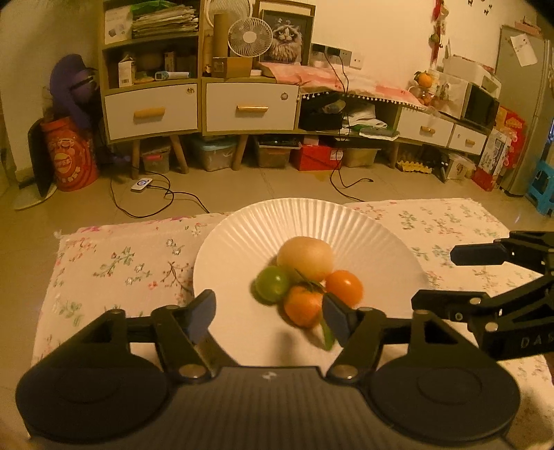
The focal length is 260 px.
Need the small brown-yellow fruit at pixel (308,255)'s length. (in metres) A rough figure will do. Use a full sentence. Along its longest axis, the small brown-yellow fruit at pixel (308,255) measures 0.05 m.
For this image, determine the depth of the orange tomato-like fruit at pixel (341,283). (in metres) A rough figure will do. Use a full sentence. Looking through the camera, the orange tomato-like fruit at pixel (341,283) is about 0.21 m away.
the white plate at pixel (251,330) or the small brown-yellow fruit at pixel (308,255) nearer to camera
Use a full sentence. Between the white plate at pixel (251,330) and the small brown-yellow fruit at pixel (308,255), the one more in the foreground is the white plate.
